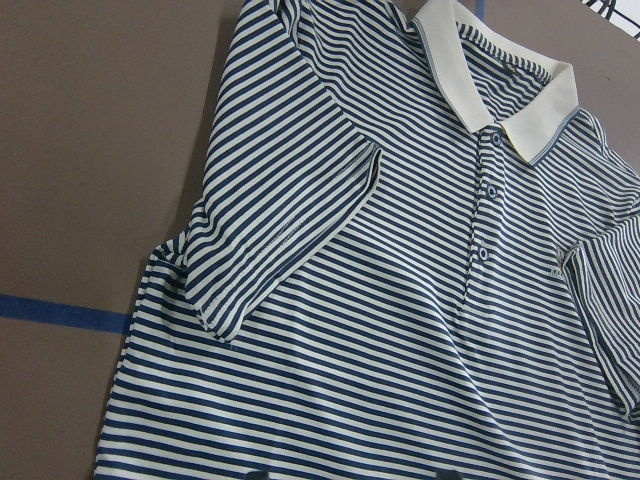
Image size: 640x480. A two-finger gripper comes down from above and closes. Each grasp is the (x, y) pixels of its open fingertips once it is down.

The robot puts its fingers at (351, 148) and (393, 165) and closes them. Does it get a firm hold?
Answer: Yes

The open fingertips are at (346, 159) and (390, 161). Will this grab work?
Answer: Yes

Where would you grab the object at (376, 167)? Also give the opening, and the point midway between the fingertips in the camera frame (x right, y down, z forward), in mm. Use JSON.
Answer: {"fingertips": [[350, 166], [391, 172]], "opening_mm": 32, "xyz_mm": [34, -49, 309]}

